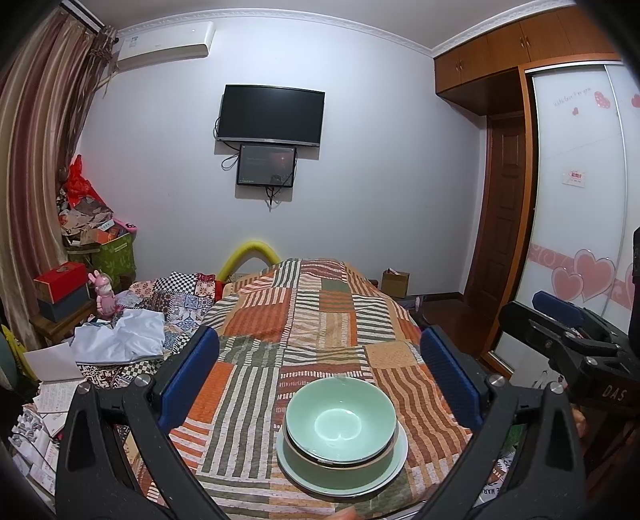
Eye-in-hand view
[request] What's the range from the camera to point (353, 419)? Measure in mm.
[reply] around 307mm
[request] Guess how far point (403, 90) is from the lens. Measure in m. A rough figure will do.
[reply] around 1.66m
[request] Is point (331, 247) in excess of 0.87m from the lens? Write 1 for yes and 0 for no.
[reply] 1
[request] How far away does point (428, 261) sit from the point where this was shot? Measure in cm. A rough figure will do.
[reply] around 218cm
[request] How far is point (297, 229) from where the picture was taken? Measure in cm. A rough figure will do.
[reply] around 181cm
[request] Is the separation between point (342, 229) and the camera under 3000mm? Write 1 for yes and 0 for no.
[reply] 1
